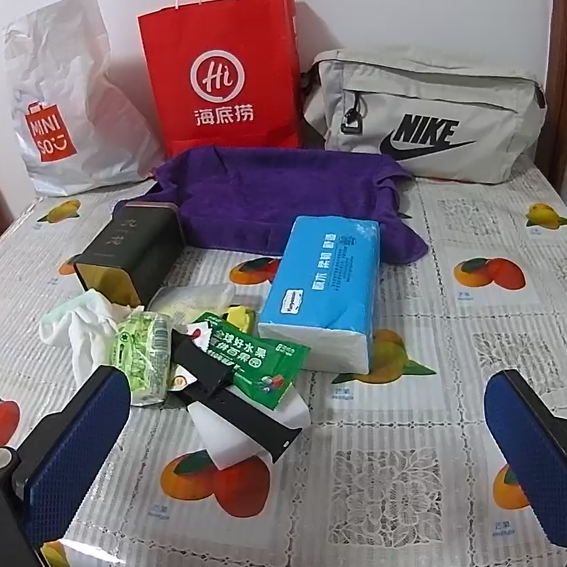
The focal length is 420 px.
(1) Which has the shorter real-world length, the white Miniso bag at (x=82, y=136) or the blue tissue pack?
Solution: blue tissue pack
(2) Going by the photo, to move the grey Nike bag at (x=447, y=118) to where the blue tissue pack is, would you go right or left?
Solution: left
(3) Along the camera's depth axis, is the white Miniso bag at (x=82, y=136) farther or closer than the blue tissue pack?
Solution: farther
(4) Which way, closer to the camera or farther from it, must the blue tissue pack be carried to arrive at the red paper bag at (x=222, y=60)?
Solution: farther
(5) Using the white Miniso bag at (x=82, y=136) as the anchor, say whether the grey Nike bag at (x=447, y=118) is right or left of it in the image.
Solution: right
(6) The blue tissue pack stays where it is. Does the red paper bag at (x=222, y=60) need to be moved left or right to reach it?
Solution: right
